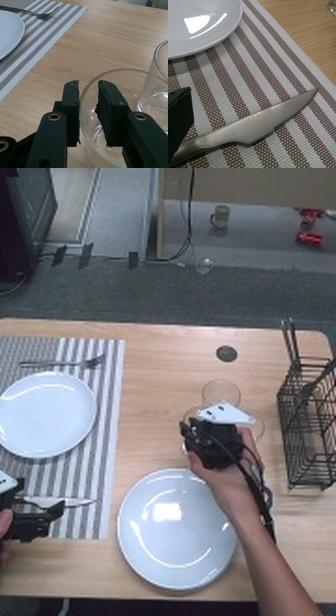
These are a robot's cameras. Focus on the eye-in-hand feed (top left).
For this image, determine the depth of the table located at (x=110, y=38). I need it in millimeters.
285
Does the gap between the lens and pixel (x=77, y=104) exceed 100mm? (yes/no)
No.
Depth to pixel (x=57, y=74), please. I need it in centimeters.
23.4
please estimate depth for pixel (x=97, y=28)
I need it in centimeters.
30.7
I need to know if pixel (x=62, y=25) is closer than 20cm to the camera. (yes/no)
No.
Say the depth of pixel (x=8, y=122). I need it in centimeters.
18.7
